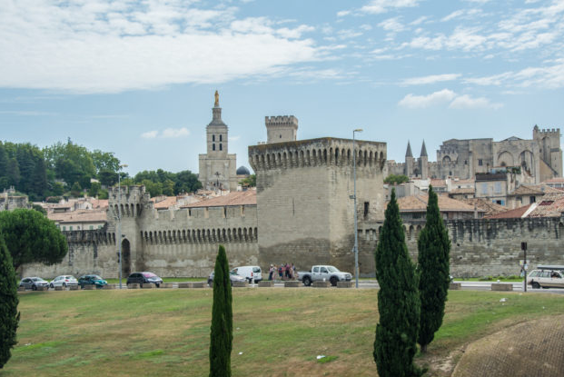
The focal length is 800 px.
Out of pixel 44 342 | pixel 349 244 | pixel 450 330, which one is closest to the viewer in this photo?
pixel 450 330

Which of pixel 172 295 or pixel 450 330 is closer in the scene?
pixel 450 330

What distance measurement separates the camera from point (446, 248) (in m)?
27.4

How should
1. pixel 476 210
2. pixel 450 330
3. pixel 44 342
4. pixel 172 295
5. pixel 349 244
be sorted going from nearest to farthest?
1. pixel 450 330
2. pixel 44 342
3. pixel 172 295
4. pixel 349 244
5. pixel 476 210

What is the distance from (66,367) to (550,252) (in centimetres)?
3289

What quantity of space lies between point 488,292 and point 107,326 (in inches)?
736

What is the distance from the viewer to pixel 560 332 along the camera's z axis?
82.8ft

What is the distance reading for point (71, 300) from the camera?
175 feet

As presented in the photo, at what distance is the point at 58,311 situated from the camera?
48.4 metres

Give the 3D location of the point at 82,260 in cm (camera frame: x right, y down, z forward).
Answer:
(-1971, 708, 7924)

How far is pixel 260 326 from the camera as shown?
35265 mm

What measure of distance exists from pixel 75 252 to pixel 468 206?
3820 cm

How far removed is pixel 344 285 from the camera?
45.2 metres

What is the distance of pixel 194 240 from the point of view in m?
69.7

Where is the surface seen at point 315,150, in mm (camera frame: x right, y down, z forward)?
(2379, -2699, 56919)

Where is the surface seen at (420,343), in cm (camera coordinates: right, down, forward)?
(458, 511, 2647)

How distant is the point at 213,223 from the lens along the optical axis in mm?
67790

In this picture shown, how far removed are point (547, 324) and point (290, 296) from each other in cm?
1790

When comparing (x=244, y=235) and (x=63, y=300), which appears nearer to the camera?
(x=63, y=300)

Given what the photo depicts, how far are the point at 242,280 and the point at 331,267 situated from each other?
6142 mm

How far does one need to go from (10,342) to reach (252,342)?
10.1 metres

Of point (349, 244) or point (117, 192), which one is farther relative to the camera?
point (117, 192)

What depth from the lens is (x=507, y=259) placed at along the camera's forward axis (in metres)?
54.1
